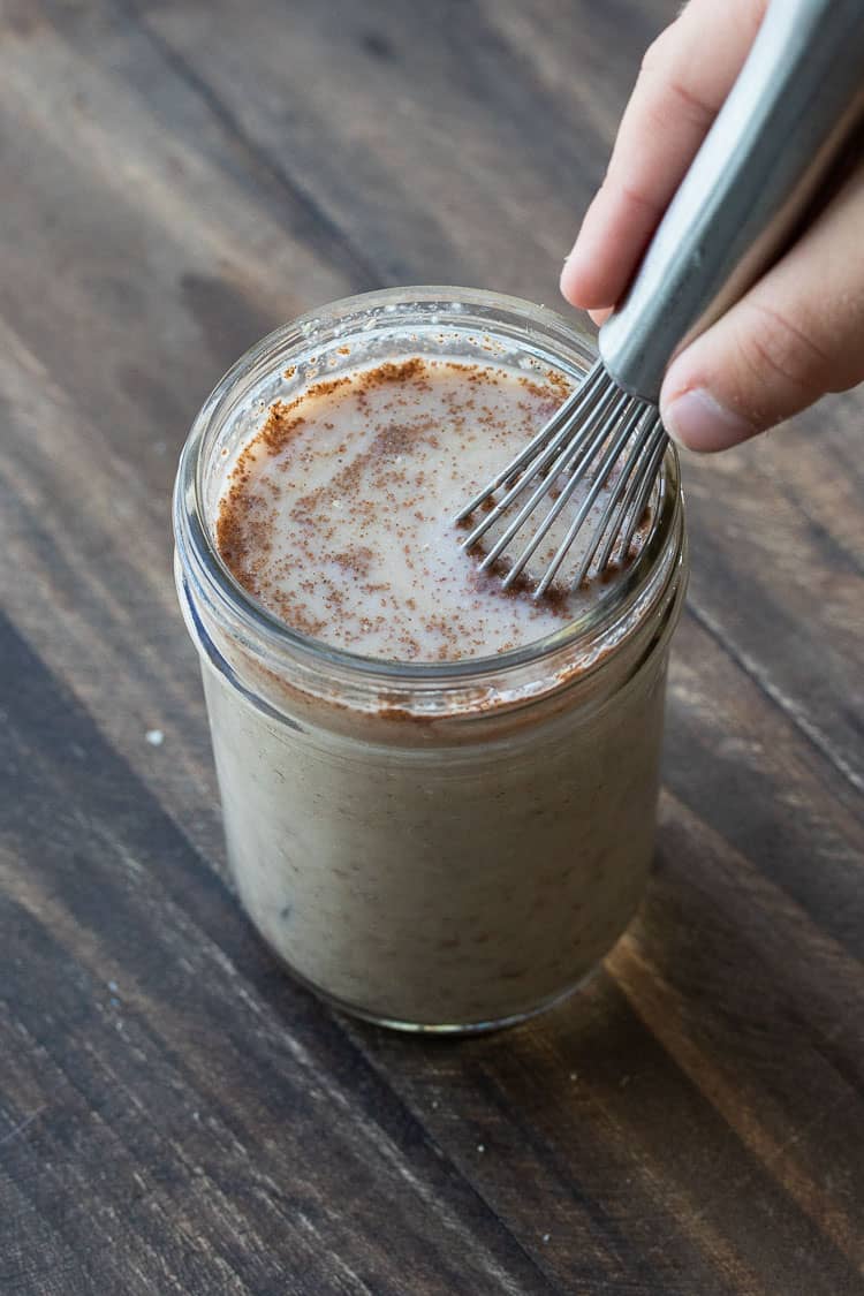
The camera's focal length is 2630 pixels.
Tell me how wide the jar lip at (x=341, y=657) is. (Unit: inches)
3.1 inches
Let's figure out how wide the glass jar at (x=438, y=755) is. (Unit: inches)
3.0 inches
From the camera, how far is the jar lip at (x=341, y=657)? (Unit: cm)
40.8 centimeters
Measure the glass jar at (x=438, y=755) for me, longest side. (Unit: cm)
12.5 centimeters
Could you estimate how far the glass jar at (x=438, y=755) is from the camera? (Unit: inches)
16.5 inches
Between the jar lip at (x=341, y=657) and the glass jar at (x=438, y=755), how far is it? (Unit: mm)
24 millimeters
